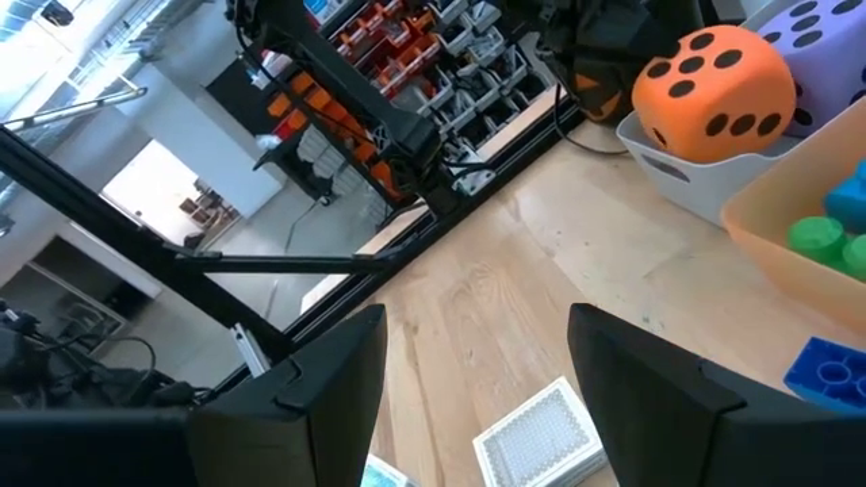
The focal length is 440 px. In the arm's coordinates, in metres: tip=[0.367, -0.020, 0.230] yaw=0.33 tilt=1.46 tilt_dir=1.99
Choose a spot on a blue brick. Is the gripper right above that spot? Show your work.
Blue brick: at (826, 378)
Where the gripper would land: below the image
Gap right in the image ≈ 0.087 m
Gap up in the image ≈ 0.081 m
Image right, in the arm's axes = (cos(yaw), sin(yaw)) = (cos(0.33), sin(0.33)) = (0.946, 0.324)
Image up, in the arm's axes = (-sin(yaw), cos(yaw)) = (-0.324, 0.946)
Move = gap right × image right + gap up × image up = 0.087 × (0.946, 0.324) + 0.081 × (-0.324, 0.946) = (0.056, 0.105) m
New position = tip + move = (0.367, -0.020) + (0.056, 0.105) = (0.423, 0.085) m
Length of the move = √(0.056² + 0.105²) = 0.119 m
Lined up (within 0.02 m)? 0.119 ≥ 0.02, so no
